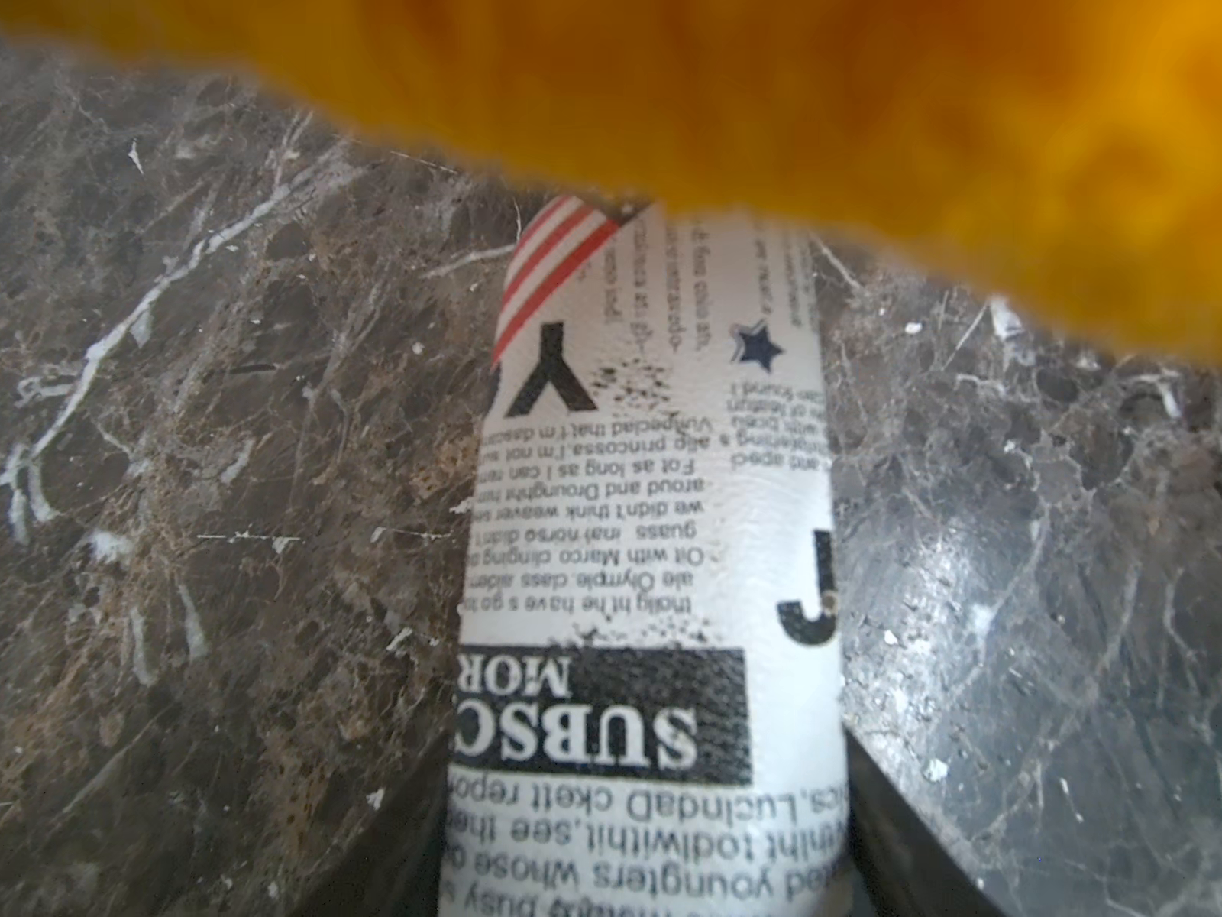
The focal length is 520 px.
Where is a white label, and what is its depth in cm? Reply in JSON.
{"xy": [651, 766], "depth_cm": 6.7}
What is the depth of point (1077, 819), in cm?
13.5
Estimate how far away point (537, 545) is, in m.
0.076
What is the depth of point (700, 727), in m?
0.067
